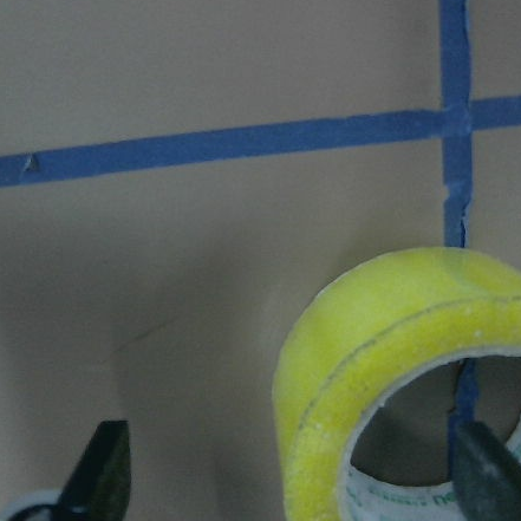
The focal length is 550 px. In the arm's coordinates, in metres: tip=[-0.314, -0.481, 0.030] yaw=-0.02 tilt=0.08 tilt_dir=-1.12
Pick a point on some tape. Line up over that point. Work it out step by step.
Tape: at (414, 311)
Where the gripper would land: (287, 436)
Gap right in the image: about 0.034 m
Gap up in the image: about 0.040 m
Image right, in the arm's axes = (cos(yaw), sin(yaw)) = (cos(-0.02), sin(-0.02)) = (1.000, -0.020)
Image up, in the arm's axes = (-sin(yaw), cos(yaw)) = (0.020, 1.000)
Move = gap right * image right + gap up * image up = 0.034 * (1.000, -0.020) + 0.040 * (0.020, 1.000) = (0.035, 0.039) m
Goal = tip + move = (-0.314, -0.481) + (0.035, 0.039) = (-0.279, -0.442) m
Distance to move = sqrt(0.035^2 + 0.039^2) = 0.052 m
Lined up before moving (within 0.02 m)? 0.052 >= 0.02, so no
